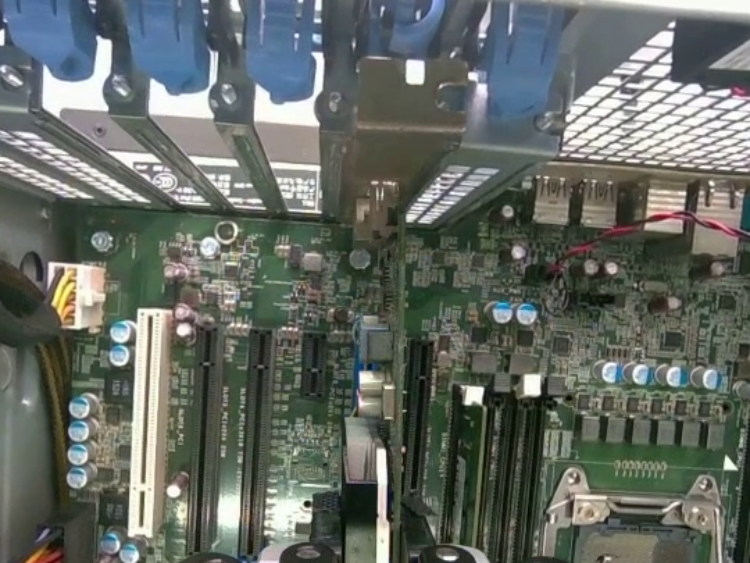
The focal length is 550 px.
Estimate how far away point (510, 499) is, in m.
0.220
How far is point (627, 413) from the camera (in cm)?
22.0
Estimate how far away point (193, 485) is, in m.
0.214
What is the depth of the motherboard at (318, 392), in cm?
22.1
